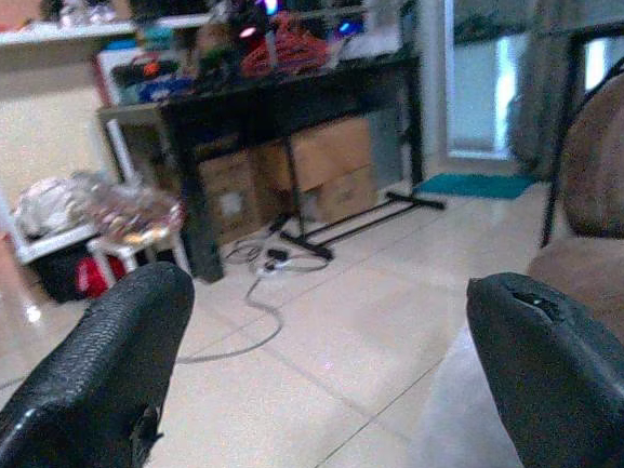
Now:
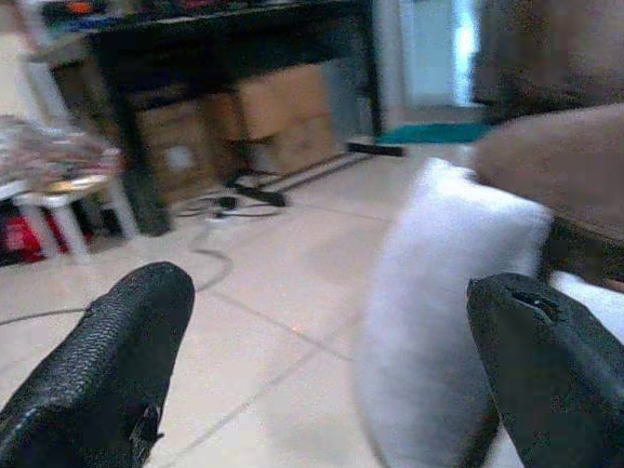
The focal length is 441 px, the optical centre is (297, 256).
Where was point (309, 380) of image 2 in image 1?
[363, 454]
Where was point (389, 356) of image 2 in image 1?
[447, 459]
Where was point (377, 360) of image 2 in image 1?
[435, 460]
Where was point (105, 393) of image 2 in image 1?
on the gripper
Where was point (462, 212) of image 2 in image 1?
hidden
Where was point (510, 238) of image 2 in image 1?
hidden
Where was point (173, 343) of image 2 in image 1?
on the gripper
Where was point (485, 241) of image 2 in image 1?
hidden
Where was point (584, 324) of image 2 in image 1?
on the gripper
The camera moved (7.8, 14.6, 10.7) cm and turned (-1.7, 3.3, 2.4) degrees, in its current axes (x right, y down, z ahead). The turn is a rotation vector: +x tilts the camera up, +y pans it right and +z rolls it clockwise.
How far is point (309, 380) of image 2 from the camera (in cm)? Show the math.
Same point in image 1: (363, 454)
Lens distortion: small
Without the rotation = (363, 454) rotated by (1.7, -3.3, -2.4) degrees = (344, 435)
Shift in y = 435 − 380 = 55 px
Pixels from centre = 435 − 256 = 179 px
Depth = (focal length × move down − pixels from centre × move ahead) / shift = (441 × 14.6 − 179 × 10.7) / 55 = (6438.6 − 1915.3) / 55 = 4523.3 / 55 = 82.2 cm
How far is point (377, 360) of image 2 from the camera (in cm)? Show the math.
Same point in image 1: (435, 460)
Lens distortion: small
Without the rotation = (435, 460) rotated by (1.7, -3.3, -2.4) degrees = (414, 436)
Shift in y = 436 − 360 = 76 px
Pixels from centre = 436 − 256 = 180 px
Depth = (focal length × move down − pixels from centre × move ahead) / shift = (441 × 14.6 − 180 × 10.7) / 76 = (6438.6 − 1926) / 76 = 4512.6 / 76 = 59.4 cm
